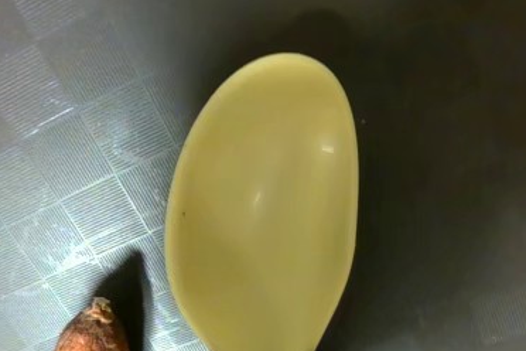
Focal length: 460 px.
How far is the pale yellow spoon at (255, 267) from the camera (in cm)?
8.2
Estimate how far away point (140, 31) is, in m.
0.072
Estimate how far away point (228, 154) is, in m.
0.075
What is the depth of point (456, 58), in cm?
7.2
